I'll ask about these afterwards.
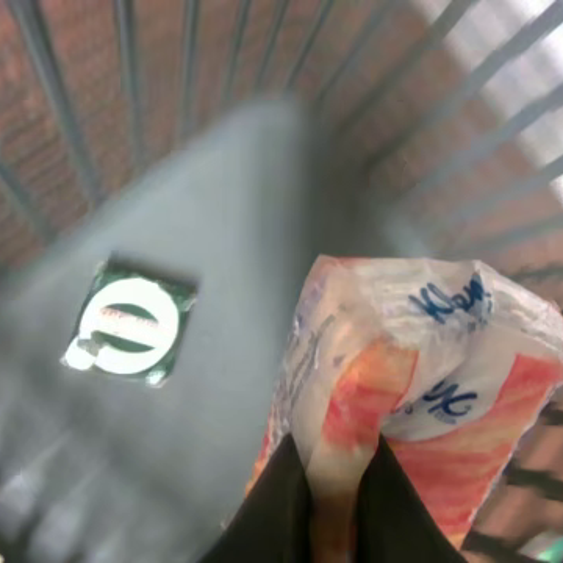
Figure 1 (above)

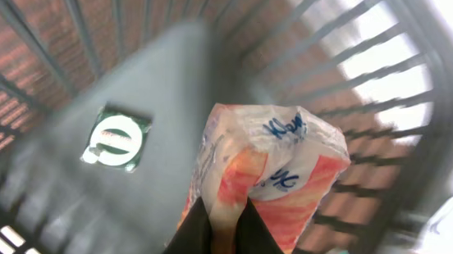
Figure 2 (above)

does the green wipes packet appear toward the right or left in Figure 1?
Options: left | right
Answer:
left
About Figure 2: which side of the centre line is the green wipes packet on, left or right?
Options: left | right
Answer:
left
